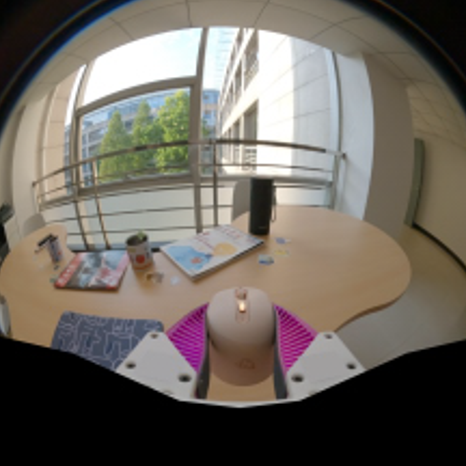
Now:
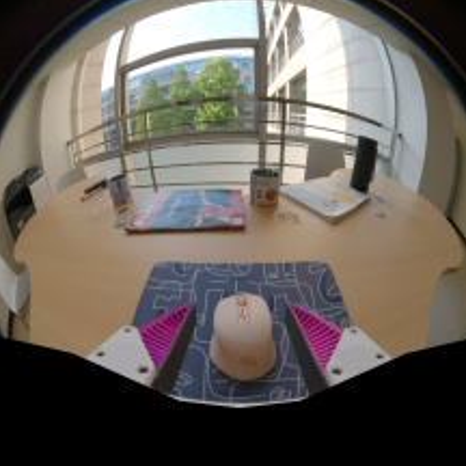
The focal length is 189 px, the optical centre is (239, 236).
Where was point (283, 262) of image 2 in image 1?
[128, 318]
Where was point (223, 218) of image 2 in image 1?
[105, 280]
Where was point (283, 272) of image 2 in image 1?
[125, 327]
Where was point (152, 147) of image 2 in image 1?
[100, 195]
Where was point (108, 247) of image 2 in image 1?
[45, 296]
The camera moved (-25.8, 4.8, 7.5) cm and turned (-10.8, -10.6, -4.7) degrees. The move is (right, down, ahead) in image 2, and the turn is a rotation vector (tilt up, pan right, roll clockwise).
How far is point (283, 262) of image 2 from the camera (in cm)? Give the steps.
Same point in image 1: (128, 318)
Lens distortion: too large to triangulate
Depth by eye ≈ 31.8 cm
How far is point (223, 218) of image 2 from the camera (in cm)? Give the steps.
Same point in image 1: (105, 280)
Lens distortion: too large to triangulate
Depth by eye ≈ 42.2 cm
